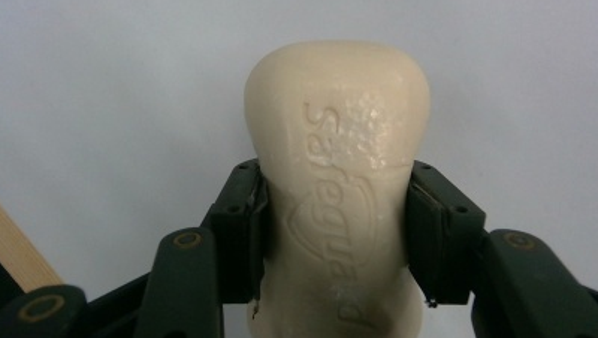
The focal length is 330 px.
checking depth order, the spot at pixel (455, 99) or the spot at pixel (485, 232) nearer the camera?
the spot at pixel (485, 232)

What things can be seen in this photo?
There is a bar of soap between two dark gripper jaws, a pale surface, and part of a light brown, wood-like strip with something black beside it at the lower left.

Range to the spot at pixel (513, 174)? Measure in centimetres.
15.5 cm

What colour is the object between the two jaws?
It is cream.

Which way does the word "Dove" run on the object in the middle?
It says "Safeguard", not "Dove"; it runs downwards.

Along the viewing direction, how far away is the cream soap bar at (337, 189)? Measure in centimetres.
7.8 cm

